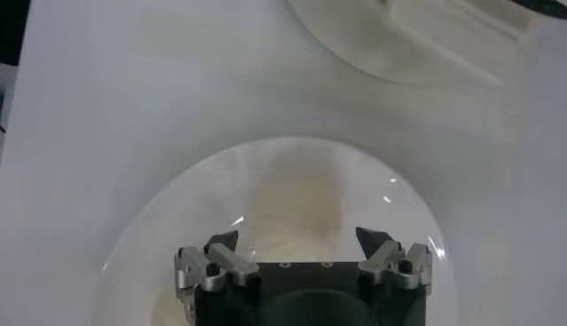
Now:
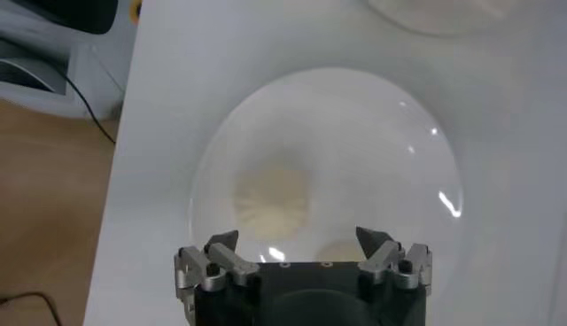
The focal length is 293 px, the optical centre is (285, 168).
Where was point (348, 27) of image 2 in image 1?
[302, 77]
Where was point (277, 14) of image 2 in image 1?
[210, 66]
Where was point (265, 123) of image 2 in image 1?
[195, 211]
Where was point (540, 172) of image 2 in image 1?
[542, 234]
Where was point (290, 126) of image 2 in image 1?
[230, 210]
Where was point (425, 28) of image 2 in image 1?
[397, 77]
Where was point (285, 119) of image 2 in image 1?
[223, 202]
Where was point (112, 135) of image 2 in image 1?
hidden
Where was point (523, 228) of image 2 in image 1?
[528, 304]
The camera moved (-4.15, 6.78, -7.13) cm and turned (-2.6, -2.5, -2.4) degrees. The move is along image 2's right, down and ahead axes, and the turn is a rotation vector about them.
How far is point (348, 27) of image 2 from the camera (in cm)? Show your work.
In image 1: (302, 77)
Lens distortion: small
Without the rotation = (302, 77) rotated by (2.6, 2.5, 2.4) degrees = (319, 63)
Shift in y = 63 - 27 = 36 px
Pixels from centre = 63 - 168 = -105 px
Depth = (focal length * move down - pixels from centre * move ahead) / shift = (293 * 6.78 - (-105) * (-7.13)) / 36 = (1986.54 - 748.65) / 36 = 1237.89 / 36 = 34.4 cm
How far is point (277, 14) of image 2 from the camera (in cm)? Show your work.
In image 1: (210, 66)
Lens distortion: small
Without the rotation = (210, 66) rotated by (2.6, 2.5, 2.4) degrees = (227, 49)
Shift in x = 227 - 277 = -50 px
Pixels from centre = 227 - 285 = -58 px
Depth = (focal length * move right - pixels from centre * move ahead) / shift = (293 * (-4.15) - (-58) * (-7.13)) / (-50) = (-1215.95 - 413.54) / (-50) = -1629.49 / (-50) = 32.6 cm
